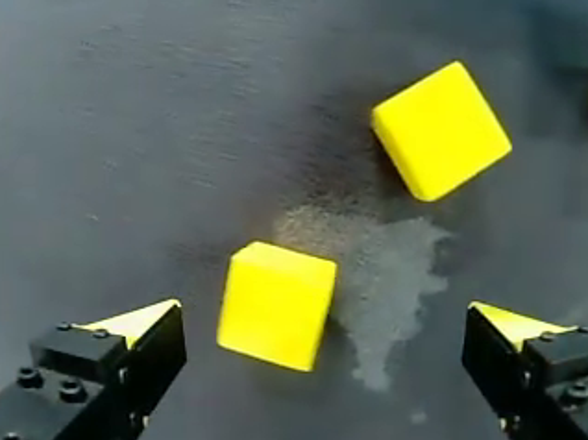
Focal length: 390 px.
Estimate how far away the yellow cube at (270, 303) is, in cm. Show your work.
Physical size ≈ 3.1 cm
Opposite edges: (224, 291), (326, 319)
Apparent size = √((326 - 224)² + (319 - 291)²) = 106 px
Distance = focal length × physical size / apparent size = 390 × 3.1 / 106 = 11.4 cm
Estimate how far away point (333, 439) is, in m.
0.13
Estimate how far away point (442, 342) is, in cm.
13.1
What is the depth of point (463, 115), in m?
0.11
